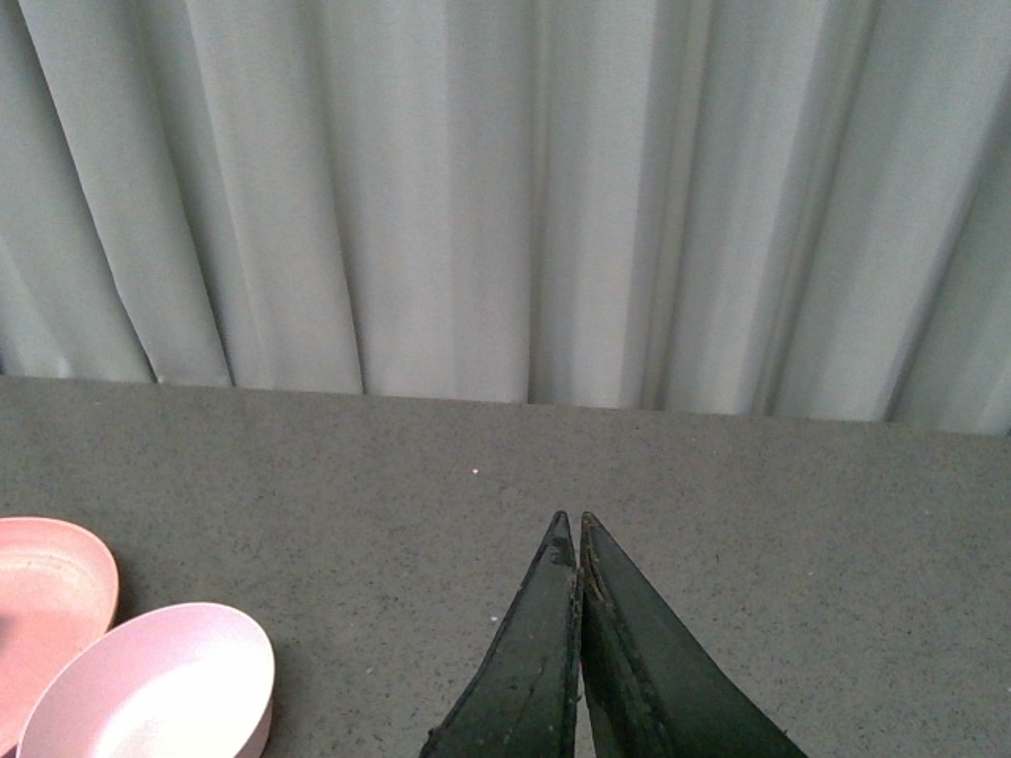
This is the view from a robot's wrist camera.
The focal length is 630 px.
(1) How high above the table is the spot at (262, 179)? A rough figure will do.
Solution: approx. 22 cm
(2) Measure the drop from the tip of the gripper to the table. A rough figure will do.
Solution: approx. 29 cm
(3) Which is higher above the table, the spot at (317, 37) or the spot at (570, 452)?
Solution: the spot at (317, 37)
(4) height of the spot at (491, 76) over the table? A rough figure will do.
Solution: approx. 30 cm
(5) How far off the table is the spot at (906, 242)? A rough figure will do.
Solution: approx. 17 cm
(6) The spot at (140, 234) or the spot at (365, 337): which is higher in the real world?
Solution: the spot at (140, 234)
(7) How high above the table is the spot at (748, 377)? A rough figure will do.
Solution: approx. 3 cm
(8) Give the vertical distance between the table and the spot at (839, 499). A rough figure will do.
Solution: approx. 0 cm
